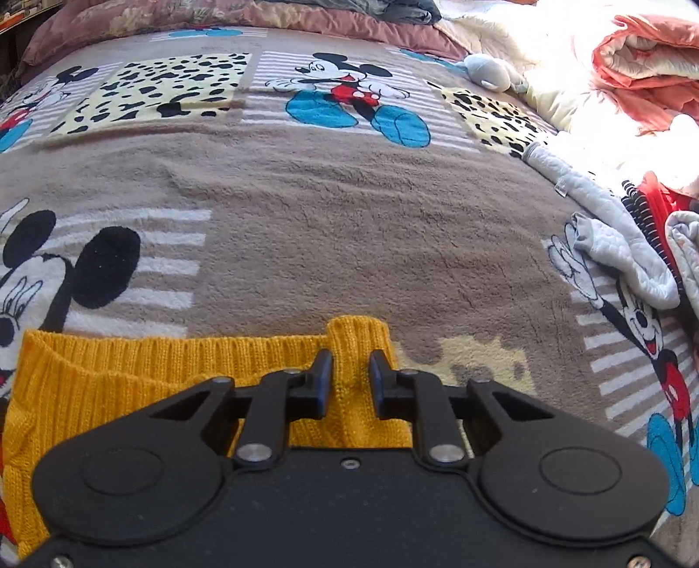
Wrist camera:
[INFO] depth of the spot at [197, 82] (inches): 14.4
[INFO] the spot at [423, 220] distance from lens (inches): 10.3
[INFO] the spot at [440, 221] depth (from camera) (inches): 10.5
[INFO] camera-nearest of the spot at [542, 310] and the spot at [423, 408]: spot at [423, 408]
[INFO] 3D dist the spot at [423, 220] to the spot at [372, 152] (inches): 4.1
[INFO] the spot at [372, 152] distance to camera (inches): 12.3
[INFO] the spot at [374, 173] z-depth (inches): 11.3
